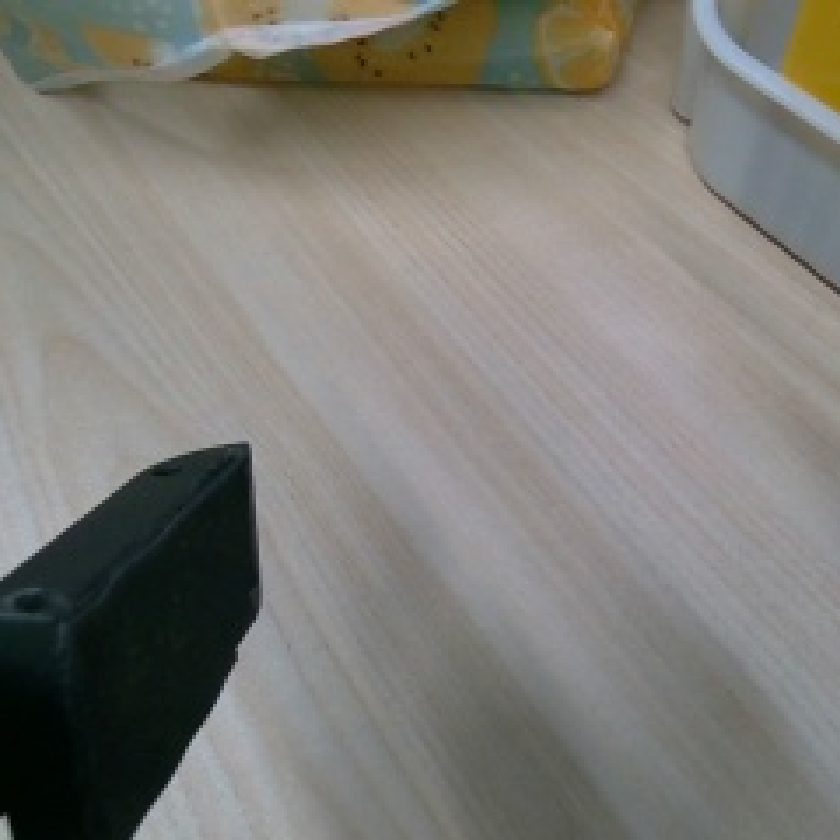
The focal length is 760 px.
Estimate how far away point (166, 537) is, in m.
0.068
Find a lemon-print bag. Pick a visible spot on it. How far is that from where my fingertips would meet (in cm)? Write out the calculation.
Where the fingertips would meet: at (569, 463), depth ≈ 11.2 cm
Lemon-print bag: at (75, 43), depth ≈ 16.2 cm
Forward = object depth - fingertip depth = 16.2 - 11.2 = 5.0 cm
Right of the fingertips ≈ -10.2 cm
Down from the fingertips ≈ -8.7 cm
Distance = √(forward² + right² + down²) = √(5.0² + (-10.2)² + (-8.7)²) = 14.3 cm
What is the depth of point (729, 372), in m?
0.155
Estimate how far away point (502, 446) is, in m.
0.150
